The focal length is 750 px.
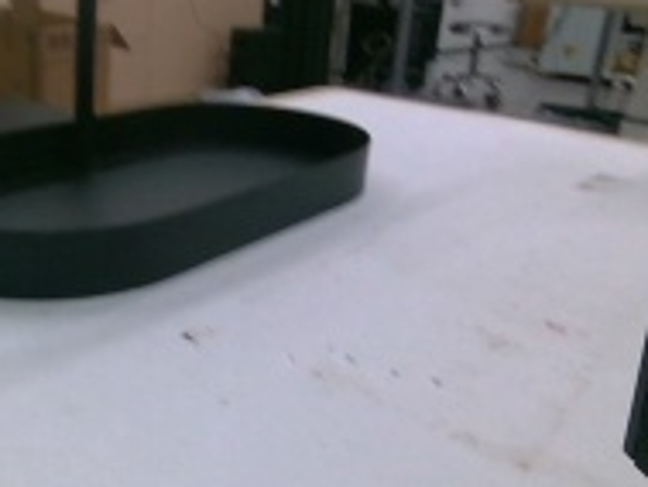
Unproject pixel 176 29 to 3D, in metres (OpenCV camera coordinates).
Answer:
(-0.598, -0.862, 2.970)

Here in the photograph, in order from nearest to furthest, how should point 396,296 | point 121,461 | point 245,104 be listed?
point 121,461
point 396,296
point 245,104

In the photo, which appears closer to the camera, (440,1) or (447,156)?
(447,156)

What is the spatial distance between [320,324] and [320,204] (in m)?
0.125

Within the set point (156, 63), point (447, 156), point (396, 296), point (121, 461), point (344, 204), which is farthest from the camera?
point (156, 63)

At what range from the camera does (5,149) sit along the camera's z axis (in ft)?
1.292

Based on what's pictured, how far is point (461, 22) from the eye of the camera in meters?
4.251

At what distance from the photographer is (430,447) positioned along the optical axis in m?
0.226

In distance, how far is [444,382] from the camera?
10.33 inches

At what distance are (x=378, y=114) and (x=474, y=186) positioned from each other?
20.4cm

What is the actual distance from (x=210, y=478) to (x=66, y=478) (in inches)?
1.53

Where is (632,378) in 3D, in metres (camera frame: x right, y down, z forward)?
(0.106, 0.048, 0.280)

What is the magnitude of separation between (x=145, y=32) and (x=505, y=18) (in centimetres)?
247.7

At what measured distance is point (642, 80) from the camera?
202.5 centimetres

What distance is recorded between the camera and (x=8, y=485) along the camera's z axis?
0.600 feet

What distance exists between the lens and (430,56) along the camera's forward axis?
401.7 centimetres

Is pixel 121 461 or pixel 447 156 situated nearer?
pixel 121 461

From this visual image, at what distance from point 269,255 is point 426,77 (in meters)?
3.880

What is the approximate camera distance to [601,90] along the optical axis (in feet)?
14.370

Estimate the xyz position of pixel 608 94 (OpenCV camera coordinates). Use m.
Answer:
(1.510, -0.803, 4.370)

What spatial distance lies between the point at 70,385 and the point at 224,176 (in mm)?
249

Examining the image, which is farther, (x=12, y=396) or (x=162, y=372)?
(x=162, y=372)

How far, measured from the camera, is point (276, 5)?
11.203 ft
